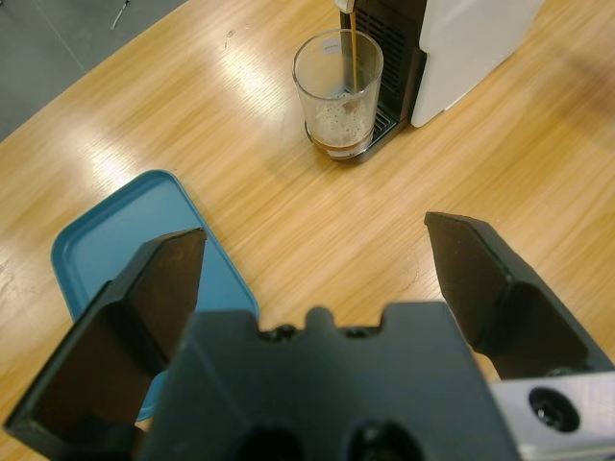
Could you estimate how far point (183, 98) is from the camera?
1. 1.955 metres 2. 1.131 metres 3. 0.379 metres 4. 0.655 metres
3.
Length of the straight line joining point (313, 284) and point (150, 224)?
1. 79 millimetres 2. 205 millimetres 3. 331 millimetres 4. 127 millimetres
2.
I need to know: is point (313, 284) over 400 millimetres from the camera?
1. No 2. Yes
1.
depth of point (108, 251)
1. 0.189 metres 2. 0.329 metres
2.
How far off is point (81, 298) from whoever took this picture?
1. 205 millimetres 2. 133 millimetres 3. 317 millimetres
3.
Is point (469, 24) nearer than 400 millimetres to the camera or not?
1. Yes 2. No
1.
